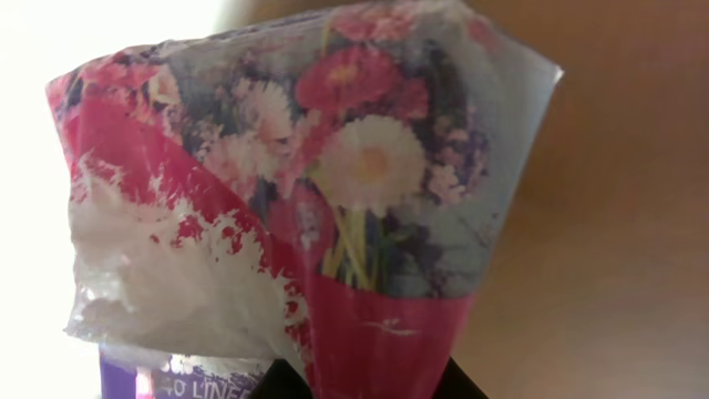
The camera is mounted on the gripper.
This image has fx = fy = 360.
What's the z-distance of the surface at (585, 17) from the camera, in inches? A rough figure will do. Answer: It's 7 in away.
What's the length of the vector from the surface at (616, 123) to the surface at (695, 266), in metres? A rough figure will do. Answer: ~0.07 m
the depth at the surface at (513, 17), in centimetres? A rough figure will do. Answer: Roughly 19 cm from the viewpoint.
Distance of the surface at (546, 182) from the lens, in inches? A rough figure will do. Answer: Maybe 7 in.
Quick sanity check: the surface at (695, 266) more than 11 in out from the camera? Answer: No.
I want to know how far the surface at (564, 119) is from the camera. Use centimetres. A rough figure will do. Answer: Roughly 17 cm from the viewpoint.
